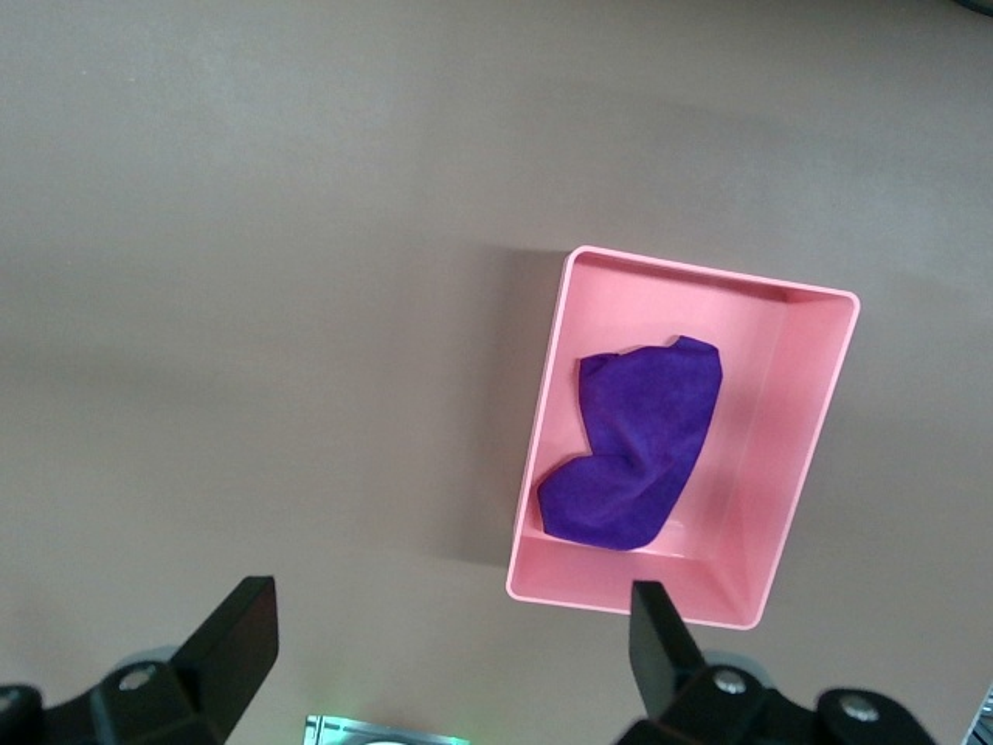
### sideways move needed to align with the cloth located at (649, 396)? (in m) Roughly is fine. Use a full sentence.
The left-right offset of the cloth with respect to the end effector is 0.16 meters to the right.

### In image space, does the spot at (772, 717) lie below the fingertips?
Yes.

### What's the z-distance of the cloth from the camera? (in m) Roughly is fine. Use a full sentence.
The depth of the cloth is 0.57 meters.

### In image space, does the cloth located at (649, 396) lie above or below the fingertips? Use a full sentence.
In the image, the cloth located at (649, 396) is above the fingertips.

